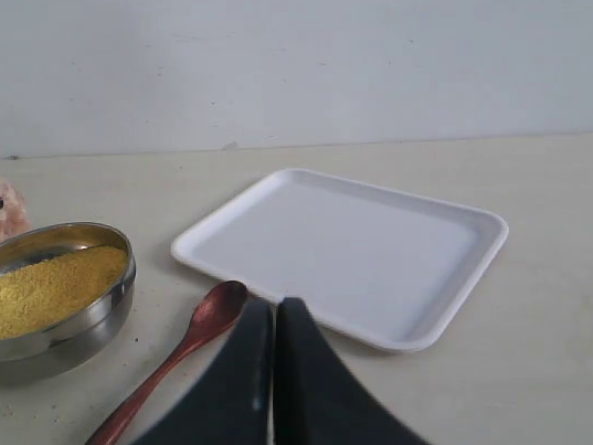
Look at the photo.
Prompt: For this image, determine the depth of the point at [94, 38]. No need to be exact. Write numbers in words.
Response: Six hundred fifty-four millimetres.

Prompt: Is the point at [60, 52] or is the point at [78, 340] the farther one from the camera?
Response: The point at [60, 52].

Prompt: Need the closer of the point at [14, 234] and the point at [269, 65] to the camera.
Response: The point at [14, 234].

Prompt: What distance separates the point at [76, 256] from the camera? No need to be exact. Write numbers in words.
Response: Four hundred forty-four millimetres.

